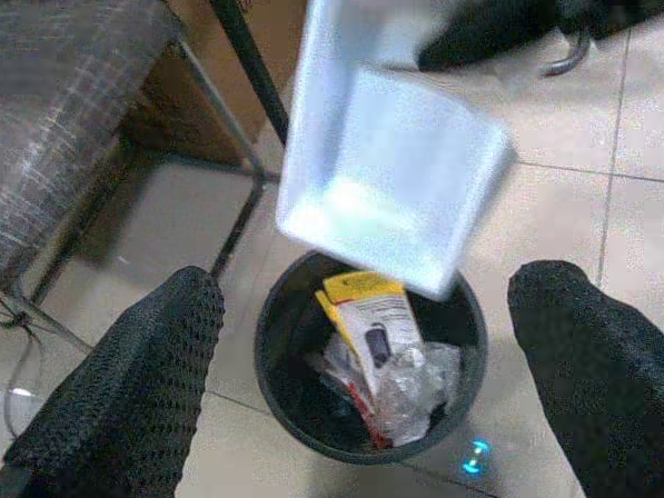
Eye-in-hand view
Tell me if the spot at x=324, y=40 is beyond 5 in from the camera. Yes.
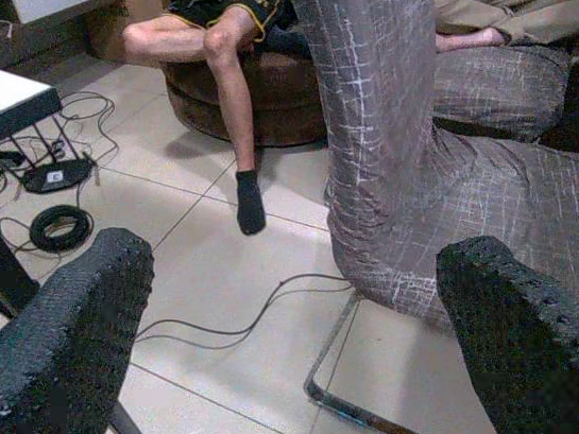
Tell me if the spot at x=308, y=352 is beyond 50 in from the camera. No.
